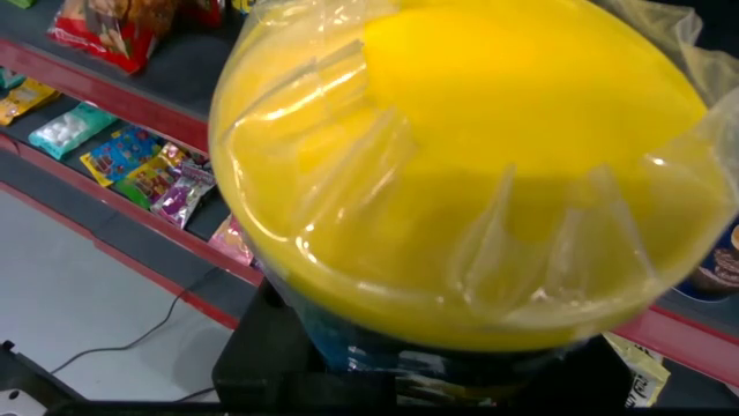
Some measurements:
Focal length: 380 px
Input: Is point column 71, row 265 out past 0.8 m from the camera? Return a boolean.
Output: True
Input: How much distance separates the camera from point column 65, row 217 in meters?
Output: Approximately 1.33 m
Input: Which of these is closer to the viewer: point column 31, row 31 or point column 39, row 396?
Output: Point column 39, row 396
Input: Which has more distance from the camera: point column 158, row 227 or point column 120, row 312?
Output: Point column 120, row 312
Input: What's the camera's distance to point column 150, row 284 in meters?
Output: Approximately 1.30 m
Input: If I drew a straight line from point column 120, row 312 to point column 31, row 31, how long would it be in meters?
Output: Approximately 0.99 m
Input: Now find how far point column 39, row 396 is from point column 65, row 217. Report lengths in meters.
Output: Approximately 1.26 m
